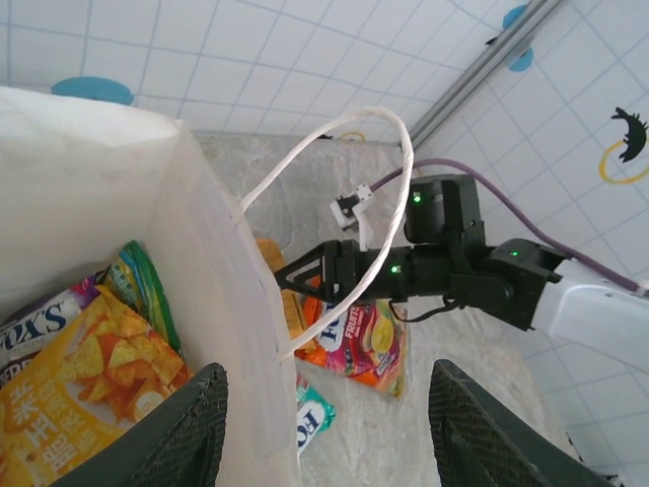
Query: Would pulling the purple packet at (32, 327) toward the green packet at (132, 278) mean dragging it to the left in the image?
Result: no
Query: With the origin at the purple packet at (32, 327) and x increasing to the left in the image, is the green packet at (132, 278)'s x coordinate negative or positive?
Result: negative
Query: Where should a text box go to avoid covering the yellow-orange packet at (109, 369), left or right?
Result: right
